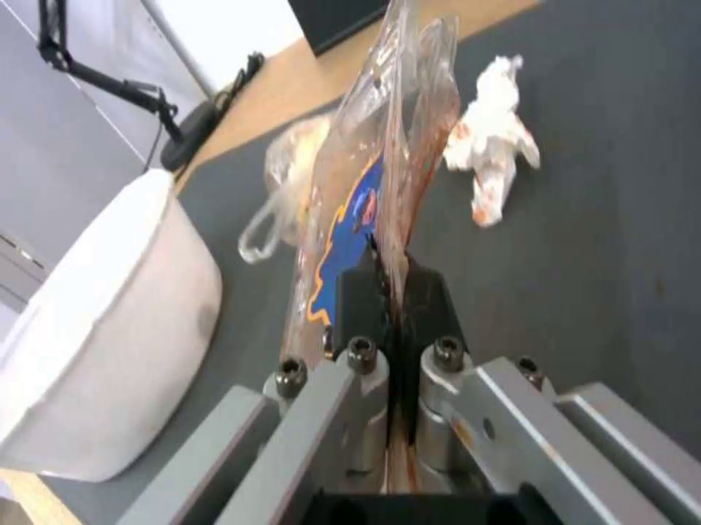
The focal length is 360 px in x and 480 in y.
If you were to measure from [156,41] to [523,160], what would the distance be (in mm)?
879

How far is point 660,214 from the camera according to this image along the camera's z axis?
163 mm

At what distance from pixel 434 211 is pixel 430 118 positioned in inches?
4.27

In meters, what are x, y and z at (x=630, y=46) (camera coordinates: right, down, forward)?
(0.174, -0.103, 0.221)

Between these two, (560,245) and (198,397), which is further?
(198,397)

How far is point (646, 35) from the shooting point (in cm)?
21.9

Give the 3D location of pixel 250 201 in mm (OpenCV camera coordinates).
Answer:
(-124, -57, 428)

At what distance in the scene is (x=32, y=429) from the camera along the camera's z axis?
237 millimetres

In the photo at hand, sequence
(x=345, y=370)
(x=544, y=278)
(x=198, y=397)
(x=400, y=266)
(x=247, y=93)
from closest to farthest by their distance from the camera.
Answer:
1. (x=345, y=370)
2. (x=400, y=266)
3. (x=544, y=278)
4. (x=198, y=397)
5. (x=247, y=93)

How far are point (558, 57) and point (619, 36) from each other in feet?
0.113

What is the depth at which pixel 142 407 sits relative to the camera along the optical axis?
27.4cm

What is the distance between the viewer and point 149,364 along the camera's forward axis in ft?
0.887

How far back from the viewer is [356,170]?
153 mm

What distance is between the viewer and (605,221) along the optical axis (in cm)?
17.5

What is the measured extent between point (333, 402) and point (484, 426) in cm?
3.3

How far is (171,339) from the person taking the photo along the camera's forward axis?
283 mm

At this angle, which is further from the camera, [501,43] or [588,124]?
[501,43]

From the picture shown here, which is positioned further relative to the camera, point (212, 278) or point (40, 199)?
point (40, 199)

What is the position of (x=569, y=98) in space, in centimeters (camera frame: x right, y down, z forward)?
(13.9, -8.0, 22.7)

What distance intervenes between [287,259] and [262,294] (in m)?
0.031

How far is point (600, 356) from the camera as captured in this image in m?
0.148

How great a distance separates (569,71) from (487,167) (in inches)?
3.34

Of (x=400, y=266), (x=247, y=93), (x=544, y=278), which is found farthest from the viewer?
(x=247, y=93)
